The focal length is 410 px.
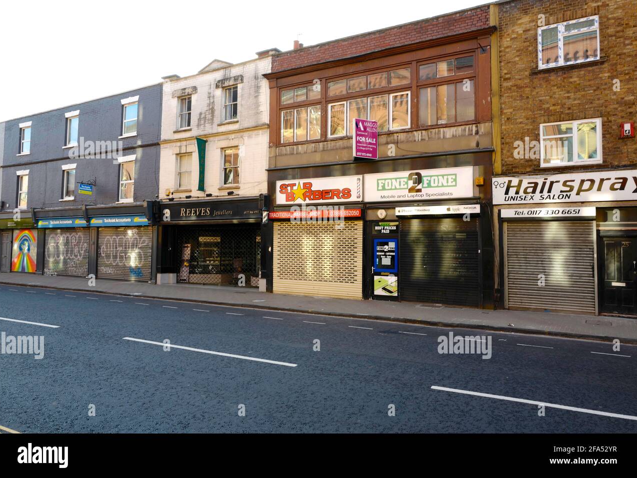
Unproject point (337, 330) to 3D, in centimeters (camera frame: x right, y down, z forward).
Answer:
(46, 220, 1002)

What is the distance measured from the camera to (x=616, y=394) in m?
5.43

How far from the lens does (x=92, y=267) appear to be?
23306 millimetres

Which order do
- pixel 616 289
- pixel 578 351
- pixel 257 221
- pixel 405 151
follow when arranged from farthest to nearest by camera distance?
pixel 257 221 → pixel 405 151 → pixel 616 289 → pixel 578 351

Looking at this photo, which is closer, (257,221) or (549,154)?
(549,154)

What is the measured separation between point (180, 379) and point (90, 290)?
14428 millimetres

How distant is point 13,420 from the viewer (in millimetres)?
4268

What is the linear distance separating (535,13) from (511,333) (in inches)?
408

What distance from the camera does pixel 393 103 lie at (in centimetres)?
1570

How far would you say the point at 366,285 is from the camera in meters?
15.7

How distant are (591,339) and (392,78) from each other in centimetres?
1097

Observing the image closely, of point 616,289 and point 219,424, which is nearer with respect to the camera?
point 219,424

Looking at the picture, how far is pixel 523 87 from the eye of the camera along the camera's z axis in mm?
13497

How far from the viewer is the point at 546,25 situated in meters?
13.3

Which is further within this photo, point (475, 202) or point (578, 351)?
point (475, 202)

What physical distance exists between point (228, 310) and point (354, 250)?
5421 mm

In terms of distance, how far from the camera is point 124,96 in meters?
22.8

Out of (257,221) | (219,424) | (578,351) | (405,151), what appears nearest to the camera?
(219,424)

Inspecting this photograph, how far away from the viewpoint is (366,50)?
16.1 metres

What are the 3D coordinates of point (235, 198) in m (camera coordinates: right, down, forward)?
(-3.72, -1.80, 18.58)

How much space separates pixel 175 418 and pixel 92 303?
10.9 metres

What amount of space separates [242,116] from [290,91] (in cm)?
264

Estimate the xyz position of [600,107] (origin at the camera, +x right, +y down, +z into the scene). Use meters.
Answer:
(8.46, -3.95, 12.47)
